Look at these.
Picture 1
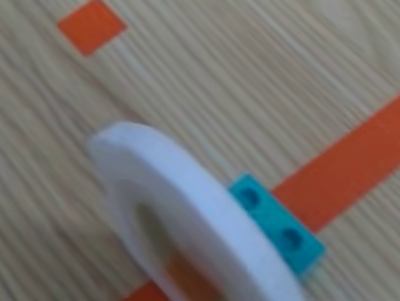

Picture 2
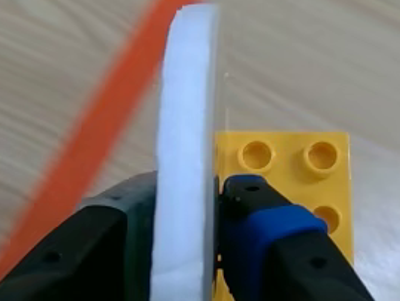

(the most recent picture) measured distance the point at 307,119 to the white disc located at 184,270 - 20.4cm
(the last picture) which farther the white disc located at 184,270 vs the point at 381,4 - The point at 381,4
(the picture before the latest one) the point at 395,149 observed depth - 18.3cm
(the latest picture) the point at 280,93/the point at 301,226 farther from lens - The point at 280,93
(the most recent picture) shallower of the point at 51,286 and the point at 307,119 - The point at 51,286
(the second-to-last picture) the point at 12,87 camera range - 20.8cm
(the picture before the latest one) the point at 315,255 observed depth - 16.1cm
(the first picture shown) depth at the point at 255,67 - 20.3cm
